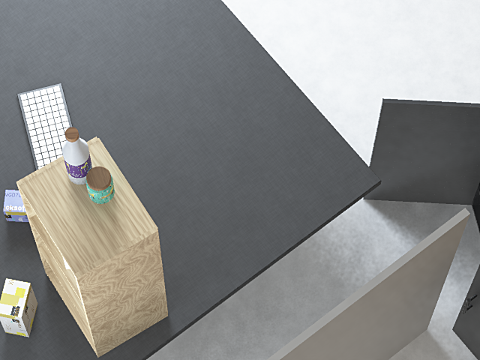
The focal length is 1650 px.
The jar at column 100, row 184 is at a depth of 3.75 metres.
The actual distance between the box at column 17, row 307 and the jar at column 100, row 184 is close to 0.64 metres.
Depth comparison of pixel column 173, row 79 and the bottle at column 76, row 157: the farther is pixel column 173, row 79.
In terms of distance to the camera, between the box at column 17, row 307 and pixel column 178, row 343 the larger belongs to pixel column 178, row 343.
